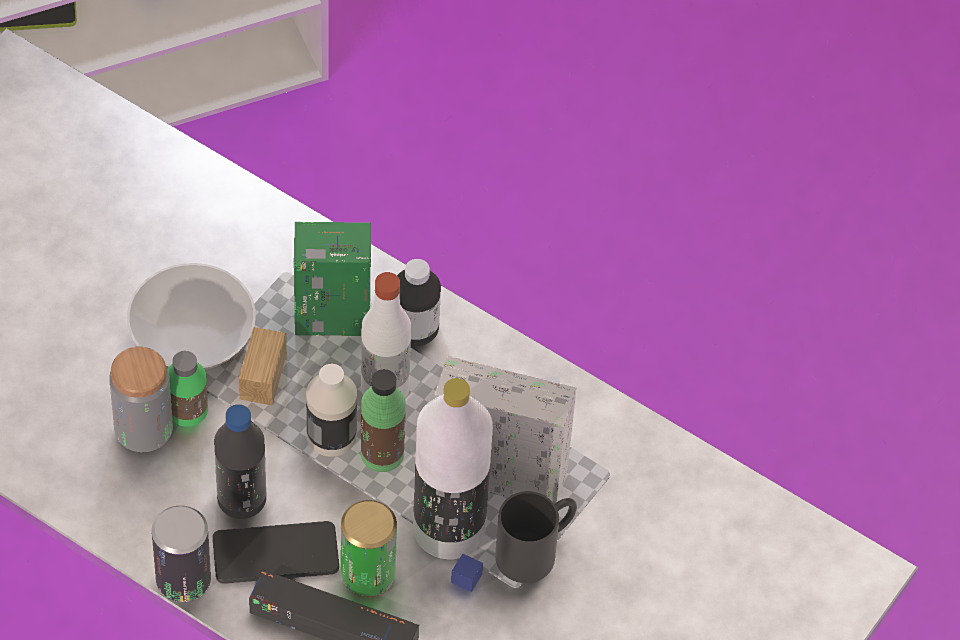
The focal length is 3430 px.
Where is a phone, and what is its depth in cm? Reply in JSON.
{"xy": [275, 551], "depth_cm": 412.4}
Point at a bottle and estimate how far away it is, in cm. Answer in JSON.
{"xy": [383, 423], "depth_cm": 410.5}
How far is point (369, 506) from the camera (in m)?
4.03
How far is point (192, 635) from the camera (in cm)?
480.4
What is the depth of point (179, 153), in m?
4.46
